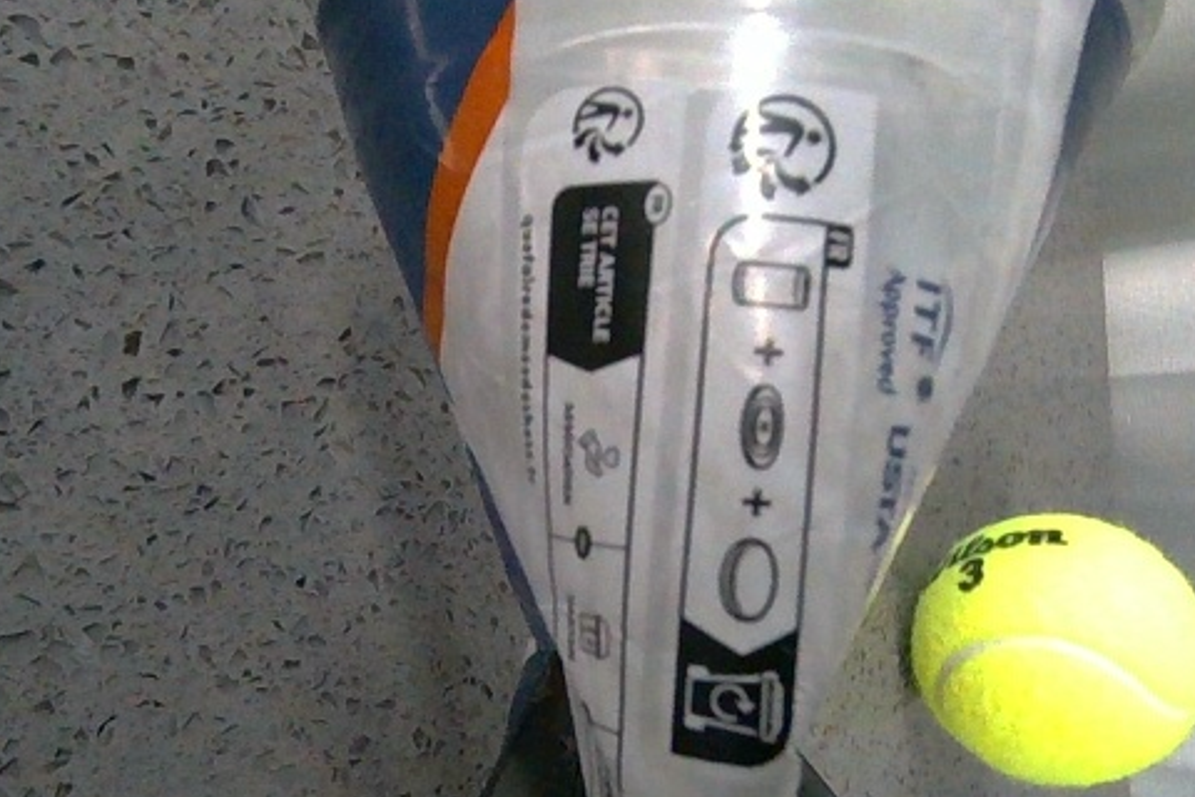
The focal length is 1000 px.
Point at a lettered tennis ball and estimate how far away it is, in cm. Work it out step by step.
Position in the image: (1064, 656)
Edges: (987, 763), (1141, 539)
Size in pixels = sqrt((1141 - 987)^2 + (763 - 539)^2) = 272 px
Physical size: about 6.5 cm
Distance = focal length * physical size / size in pixels = 1000 * 6.5 / 272 = 23.9 cm
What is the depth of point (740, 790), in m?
0.060
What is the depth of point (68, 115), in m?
0.122
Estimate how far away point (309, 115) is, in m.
0.145
